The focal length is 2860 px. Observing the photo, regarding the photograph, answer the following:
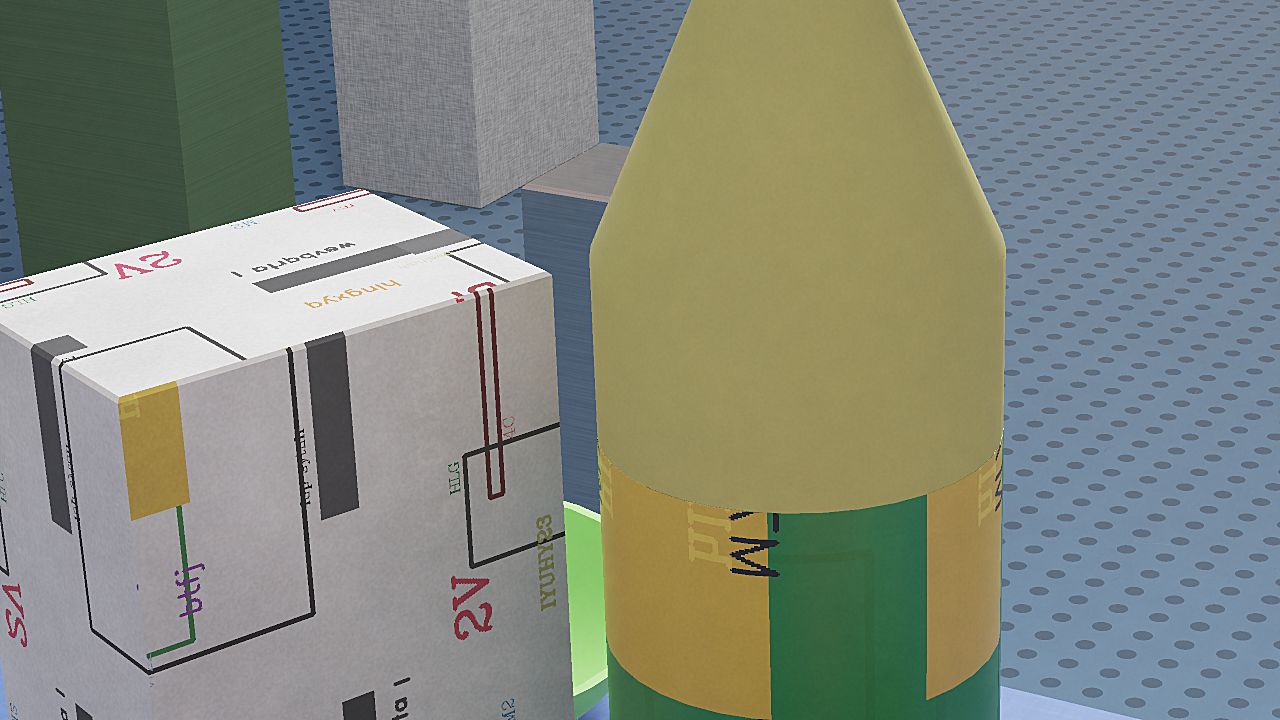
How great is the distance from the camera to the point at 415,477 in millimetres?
525

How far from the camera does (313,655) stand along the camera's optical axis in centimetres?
52.3

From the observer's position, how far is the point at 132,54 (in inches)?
111.46

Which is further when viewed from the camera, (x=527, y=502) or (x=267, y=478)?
(x=527, y=502)

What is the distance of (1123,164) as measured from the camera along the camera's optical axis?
3558 millimetres

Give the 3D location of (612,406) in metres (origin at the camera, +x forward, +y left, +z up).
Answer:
(0.519, 0.005, -0.008)

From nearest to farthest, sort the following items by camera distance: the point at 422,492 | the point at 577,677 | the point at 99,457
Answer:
the point at 99,457 → the point at 422,492 → the point at 577,677

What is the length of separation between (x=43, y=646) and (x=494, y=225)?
2.902 metres

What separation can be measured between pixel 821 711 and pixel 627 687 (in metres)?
0.041

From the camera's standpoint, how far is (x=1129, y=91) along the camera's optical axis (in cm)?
383.7

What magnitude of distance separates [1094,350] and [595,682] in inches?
93.15

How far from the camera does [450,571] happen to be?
1.761ft

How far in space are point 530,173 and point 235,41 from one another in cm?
73.7

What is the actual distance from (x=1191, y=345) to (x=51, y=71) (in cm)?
121.2

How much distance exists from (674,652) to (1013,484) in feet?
7.250

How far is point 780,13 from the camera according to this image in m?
0.490

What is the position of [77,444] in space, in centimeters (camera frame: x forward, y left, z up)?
(50.0, 9.8, -1.5)

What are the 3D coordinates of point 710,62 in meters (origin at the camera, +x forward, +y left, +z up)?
(0.495, -0.012, 0.052)

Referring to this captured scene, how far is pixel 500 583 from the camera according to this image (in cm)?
54.5

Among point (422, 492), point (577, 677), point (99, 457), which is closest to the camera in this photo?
point (99, 457)

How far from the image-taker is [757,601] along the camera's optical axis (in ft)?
1.673

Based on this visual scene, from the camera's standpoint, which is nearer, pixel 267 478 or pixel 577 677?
pixel 267 478
